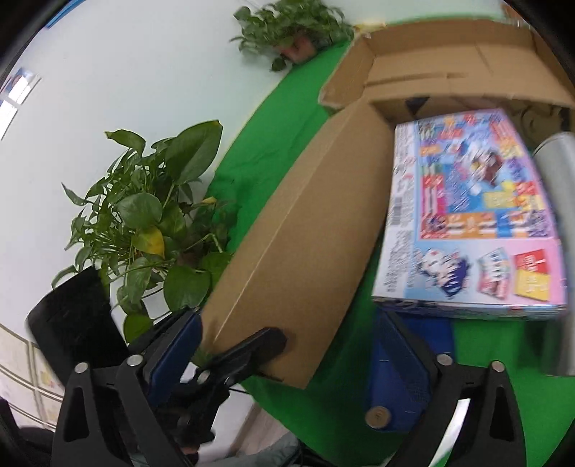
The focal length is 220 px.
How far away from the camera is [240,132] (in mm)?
761

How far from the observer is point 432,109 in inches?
6.52

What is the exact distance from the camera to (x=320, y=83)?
0.50 meters

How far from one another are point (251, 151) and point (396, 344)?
2.037ft

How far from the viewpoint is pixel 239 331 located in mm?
145

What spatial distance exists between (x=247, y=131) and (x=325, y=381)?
2.564ft

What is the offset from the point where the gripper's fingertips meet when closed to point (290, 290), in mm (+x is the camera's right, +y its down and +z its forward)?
(2, -4, 37)

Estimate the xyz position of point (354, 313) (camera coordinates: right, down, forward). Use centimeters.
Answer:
(6.6, 6.4, 20.5)

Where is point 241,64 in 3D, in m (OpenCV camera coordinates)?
(-0.185, -0.744, 0.653)

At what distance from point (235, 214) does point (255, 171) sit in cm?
12.1

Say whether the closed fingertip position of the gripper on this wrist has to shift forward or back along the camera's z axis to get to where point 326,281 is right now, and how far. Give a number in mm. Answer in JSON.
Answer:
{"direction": "forward", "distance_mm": 53}

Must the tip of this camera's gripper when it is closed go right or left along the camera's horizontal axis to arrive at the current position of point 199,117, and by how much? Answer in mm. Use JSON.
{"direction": "left", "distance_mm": 309}

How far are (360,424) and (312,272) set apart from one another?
0.497 ft

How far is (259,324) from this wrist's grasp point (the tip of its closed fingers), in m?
0.04

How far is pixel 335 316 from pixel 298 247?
7.2 centimetres

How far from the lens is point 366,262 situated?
0.676 ft

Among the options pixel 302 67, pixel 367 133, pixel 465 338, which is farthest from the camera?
pixel 302 67

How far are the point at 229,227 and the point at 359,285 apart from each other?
1.029ft

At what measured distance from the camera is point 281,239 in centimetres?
16.4

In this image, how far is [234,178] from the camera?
583mm

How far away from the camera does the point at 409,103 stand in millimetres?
178

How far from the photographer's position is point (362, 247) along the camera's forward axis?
20.1 centimetres

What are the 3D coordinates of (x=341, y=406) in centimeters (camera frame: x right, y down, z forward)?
(5.2, 15.1, 16.8)

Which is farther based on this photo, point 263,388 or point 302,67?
point 302,67

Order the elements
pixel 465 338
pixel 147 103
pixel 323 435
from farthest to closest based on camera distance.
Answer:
pixel 147 103, pixel 323 435, pixel 465 338

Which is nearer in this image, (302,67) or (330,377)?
(330,377)

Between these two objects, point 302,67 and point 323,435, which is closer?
point 323,435
